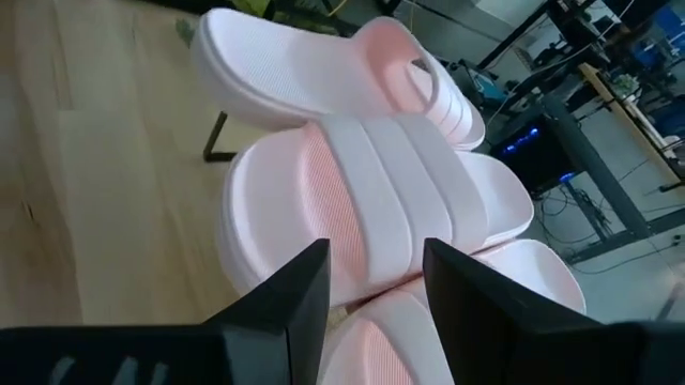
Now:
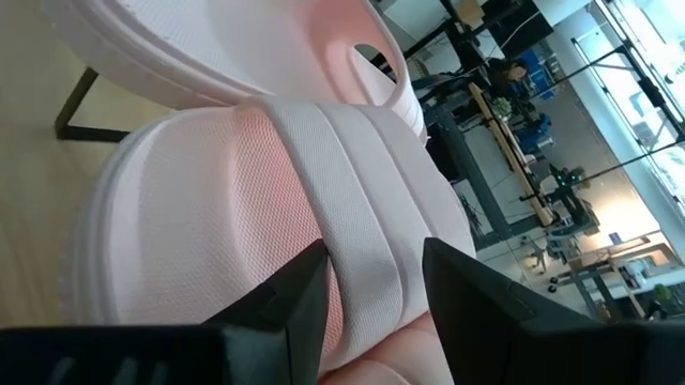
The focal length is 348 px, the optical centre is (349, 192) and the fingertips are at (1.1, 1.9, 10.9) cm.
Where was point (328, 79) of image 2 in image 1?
[388, 96]
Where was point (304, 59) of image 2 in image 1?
[363, 81]
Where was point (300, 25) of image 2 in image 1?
[361, 56]
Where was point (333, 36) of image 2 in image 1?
[392, 58]
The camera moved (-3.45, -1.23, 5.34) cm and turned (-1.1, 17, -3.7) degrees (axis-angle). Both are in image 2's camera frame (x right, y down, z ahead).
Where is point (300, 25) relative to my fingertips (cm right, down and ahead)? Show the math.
Match in image 1: (361, 56)
Lens distortion: small
Corrected for the turn = (361, 56) rotated by (1.1, -17, 3.7) degrees = (265, 42)
Shift in x = 265 − 300 = -35 px
Pixels from centre = 265 − 349 = -84 px
Depth = (focal length × move right − pixels from centre × move ahead) / shift = (348 × (-3.45) − (-84) × 5.34) / (-35) = (-1200.6 − (-448.56)) / (-35) = -752.04 / (-35) = 21.5 cm
Right of the camera = (x − centre x) × depth / focal length = (300 − 349) × 21.5 / 348 = -3.0 cm
Down from the camera = (y − centre y) × depth / focal length = (25 − 192) × 21.5 / 348 = -10.3 cm
Offset = (right, down, depth) − fingertips = (-3.0, -10.3, 21.5) − (1.1, 1.9, 10.9) = (-4.1, -12.2, 10.6) cm
Would closing now pinch that exact spot? no
